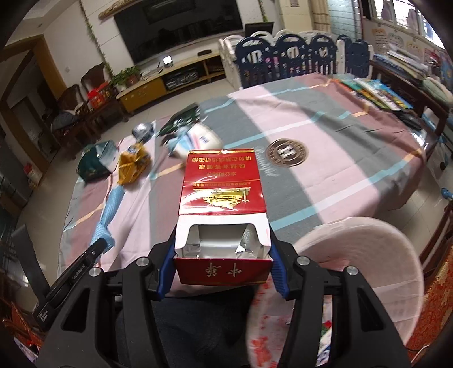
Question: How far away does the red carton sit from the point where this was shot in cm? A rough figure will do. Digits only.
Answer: 11

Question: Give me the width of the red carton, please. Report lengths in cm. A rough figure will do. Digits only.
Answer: 5

